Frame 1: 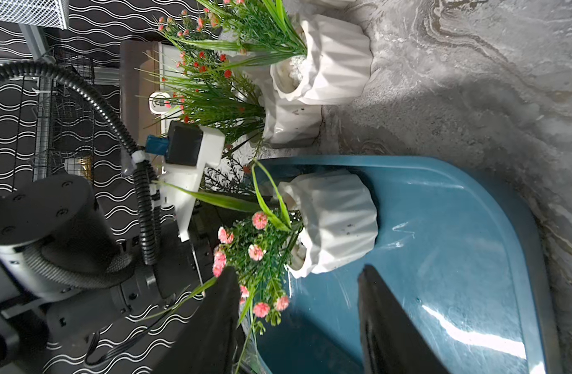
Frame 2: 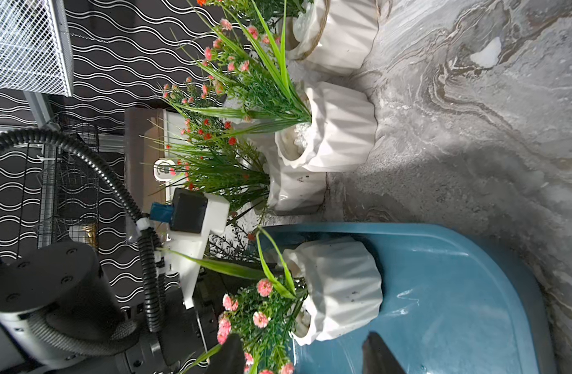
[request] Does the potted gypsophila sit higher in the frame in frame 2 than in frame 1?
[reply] no
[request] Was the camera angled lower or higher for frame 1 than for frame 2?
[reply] lower
